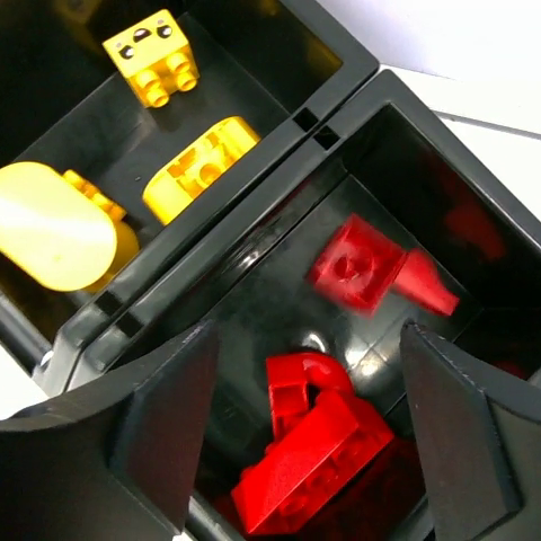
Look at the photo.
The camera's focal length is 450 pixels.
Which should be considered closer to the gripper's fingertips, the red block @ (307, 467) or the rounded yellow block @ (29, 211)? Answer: the red block
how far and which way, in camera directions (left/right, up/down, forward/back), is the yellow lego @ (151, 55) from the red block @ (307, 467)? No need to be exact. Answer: 0.07 m to the left / 0.17 m up / 0.02 m forward
